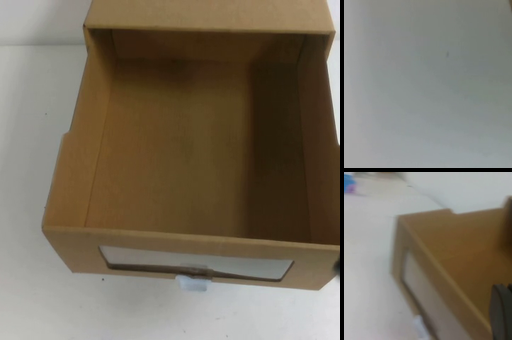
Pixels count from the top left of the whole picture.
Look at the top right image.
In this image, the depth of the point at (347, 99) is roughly 409 mm.
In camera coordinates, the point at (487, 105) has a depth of 385 mm.
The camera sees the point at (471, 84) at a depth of 403 mm.
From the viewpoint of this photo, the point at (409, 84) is 411 mm away.
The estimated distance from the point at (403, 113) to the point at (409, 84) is 36 mm.
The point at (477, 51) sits 427 mm from the camera.
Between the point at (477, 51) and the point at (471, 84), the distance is 46 mm.
